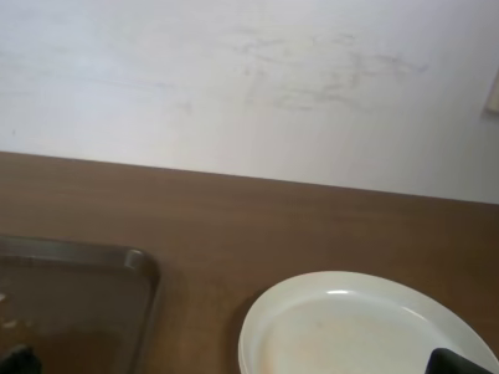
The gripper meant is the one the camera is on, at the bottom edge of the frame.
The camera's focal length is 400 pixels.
I need to know whether the plate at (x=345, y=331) is less than 10cm from the hand's fingertips.
A. Yes B. No
B
